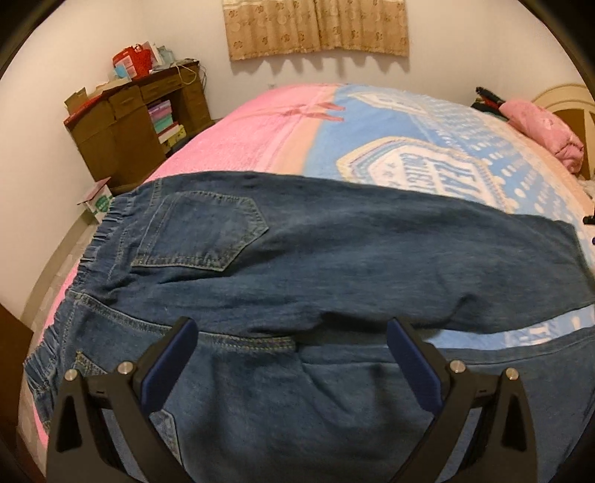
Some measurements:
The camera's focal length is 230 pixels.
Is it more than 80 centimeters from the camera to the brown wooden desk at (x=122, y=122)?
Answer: yep
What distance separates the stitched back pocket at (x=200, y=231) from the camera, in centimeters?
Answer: about 22.3 centimeters
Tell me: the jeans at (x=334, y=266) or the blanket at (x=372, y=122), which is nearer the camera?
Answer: the jeans
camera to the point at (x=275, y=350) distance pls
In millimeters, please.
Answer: about 144 millimeters
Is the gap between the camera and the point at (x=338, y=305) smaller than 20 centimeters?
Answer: yep
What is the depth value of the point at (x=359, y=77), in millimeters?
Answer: about 1462 millimeters
